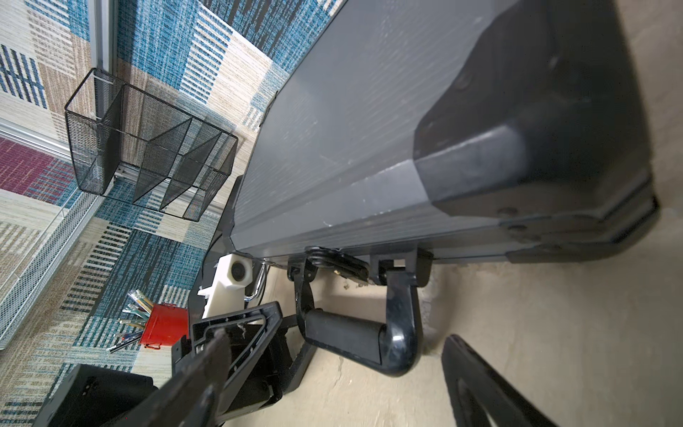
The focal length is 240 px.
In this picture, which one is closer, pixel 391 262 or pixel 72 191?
pixel 391 262

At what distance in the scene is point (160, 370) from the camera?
71.4 cm

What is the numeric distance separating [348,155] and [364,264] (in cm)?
7.7

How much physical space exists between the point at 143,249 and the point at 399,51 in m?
0.972

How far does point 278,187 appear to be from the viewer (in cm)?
18.2

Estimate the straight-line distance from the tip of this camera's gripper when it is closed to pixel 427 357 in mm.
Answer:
93

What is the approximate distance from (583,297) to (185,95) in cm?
75.3

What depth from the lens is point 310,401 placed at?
0.743 feet

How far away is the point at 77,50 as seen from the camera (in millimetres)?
508

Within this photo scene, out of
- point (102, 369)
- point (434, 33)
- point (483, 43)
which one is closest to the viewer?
point (483, 43)

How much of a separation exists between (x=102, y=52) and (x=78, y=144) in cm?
18.7

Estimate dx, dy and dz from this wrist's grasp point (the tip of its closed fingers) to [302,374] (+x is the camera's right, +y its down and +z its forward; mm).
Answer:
(-35, 99, 141)

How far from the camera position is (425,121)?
0.249 ft

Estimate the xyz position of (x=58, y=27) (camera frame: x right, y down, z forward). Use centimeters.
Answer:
(-55.1, -33.8, 47.3)

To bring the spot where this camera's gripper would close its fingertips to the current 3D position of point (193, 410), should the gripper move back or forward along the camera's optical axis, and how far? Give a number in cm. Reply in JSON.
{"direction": "back", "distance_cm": 1.9}

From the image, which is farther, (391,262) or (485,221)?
(391,262)

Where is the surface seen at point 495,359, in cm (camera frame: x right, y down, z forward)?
(8.5, 7.4, 12.9)

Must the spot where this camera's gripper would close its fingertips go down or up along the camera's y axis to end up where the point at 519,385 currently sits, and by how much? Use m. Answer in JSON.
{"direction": "down", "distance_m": 0.029}

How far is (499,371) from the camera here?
126 mm

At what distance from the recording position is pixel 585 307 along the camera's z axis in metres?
0.110

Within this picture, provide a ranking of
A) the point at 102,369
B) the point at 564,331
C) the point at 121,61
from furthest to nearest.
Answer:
1. the point at 121,61
2. the point at 102,369
3. the point at 564,331

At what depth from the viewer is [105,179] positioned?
65.7cm

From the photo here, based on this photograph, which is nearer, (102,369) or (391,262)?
(391,262)

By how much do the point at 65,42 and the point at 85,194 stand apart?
0.412 meters

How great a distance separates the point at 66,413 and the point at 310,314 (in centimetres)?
18.3

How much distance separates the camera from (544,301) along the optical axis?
122mm

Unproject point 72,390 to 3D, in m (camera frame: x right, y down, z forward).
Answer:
(-0.199, 0.126, 0.180)
